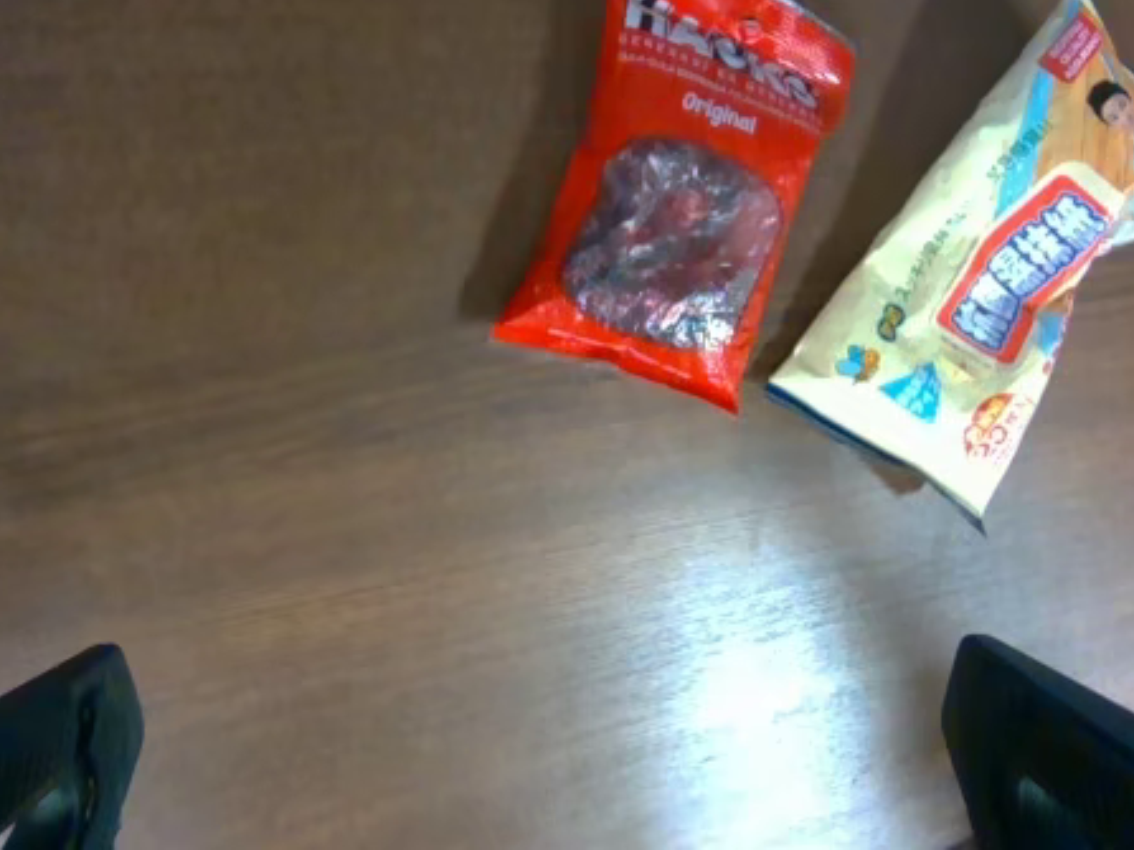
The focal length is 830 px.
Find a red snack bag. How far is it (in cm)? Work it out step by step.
Pixel: (724, 72)
Endpoints: (583, 137), (795, 207)
Size in the image = √((795 - 583)² + (207 - 137)²) = 223 px
Real size ≈ 8.7 cm
Distance from the camera = focal length × real size / size in the image = 830 × 8.7 / 223 = 32.4 cm
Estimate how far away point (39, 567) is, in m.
0.30
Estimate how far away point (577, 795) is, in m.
0.39
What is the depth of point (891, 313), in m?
0.36
